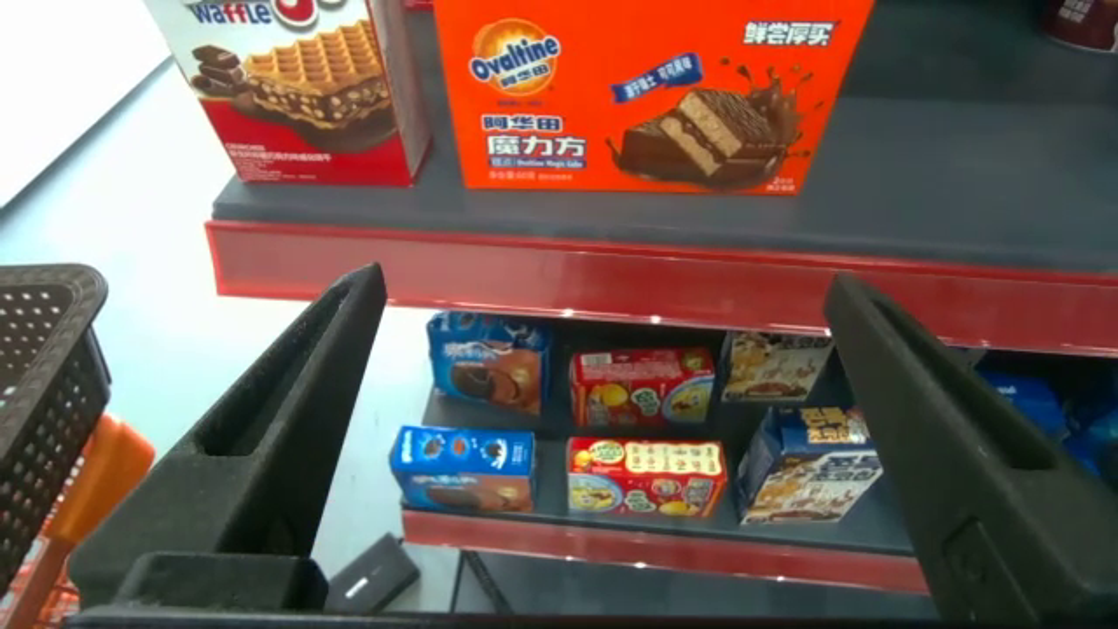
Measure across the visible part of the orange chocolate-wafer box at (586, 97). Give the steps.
Actual span ≈ 17.2 cm
Opposite edges: (449, 97), (835, 97)
Span in pixels = 835 − 449 = 386 px
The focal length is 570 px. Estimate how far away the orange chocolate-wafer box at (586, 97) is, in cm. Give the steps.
Distance = focal length × actual span ÷ span in pixels = 570 × 17.2 ÷ 386 = 25.4 cm
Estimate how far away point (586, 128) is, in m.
0.269
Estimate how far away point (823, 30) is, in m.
0.225
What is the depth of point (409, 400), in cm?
138.0
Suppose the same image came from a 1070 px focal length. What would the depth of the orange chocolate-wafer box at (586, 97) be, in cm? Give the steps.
Distance = focal length × actual span ÷ span in pixels = 1070 × 17.2 ÷ 386 = 47.7 cm
